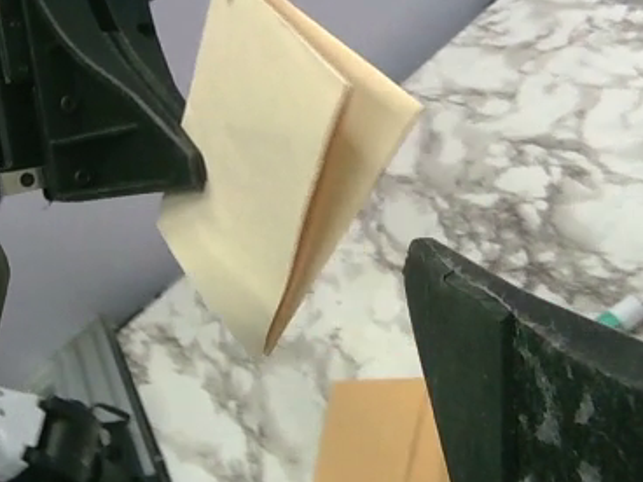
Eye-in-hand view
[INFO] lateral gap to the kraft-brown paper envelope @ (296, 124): right: 0.9 in
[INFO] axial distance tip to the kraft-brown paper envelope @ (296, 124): 1.7 in
